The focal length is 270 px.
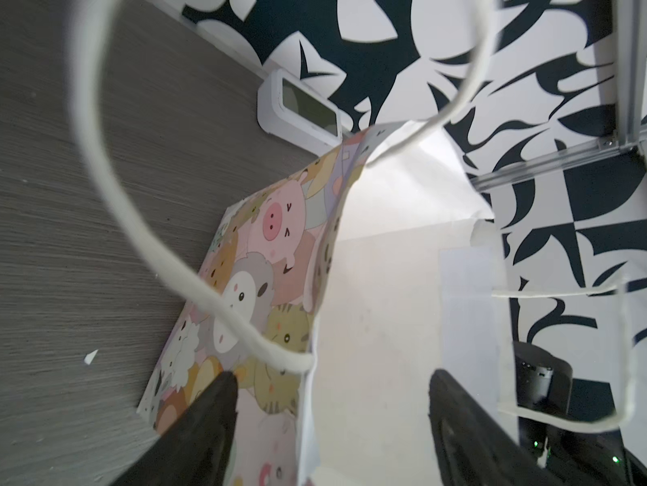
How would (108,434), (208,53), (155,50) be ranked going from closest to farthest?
(108,434) < (155,50) < (208,53)

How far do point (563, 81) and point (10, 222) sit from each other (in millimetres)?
753

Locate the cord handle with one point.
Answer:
(121, 210)

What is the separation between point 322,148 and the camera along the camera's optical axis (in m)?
0.441

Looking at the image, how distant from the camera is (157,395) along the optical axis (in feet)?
0.757

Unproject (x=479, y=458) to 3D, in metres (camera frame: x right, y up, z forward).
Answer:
(0.037, -0.048, 0.066)

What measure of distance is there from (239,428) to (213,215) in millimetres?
244

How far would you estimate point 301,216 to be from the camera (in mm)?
169

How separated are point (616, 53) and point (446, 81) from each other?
0.751 feet

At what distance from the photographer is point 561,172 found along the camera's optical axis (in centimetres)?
65.8

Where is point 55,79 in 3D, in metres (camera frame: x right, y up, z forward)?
(-0.242, 0.138, 0.245)

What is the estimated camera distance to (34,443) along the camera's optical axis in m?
0.212

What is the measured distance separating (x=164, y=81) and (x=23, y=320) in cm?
25.3

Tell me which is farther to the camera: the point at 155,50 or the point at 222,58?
the point at 222,58

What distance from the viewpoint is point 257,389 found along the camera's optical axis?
0.134m

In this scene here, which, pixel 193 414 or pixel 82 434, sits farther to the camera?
pixel 82 434

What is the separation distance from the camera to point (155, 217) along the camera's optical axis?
0.286 metres

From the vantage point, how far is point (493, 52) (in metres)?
0.413
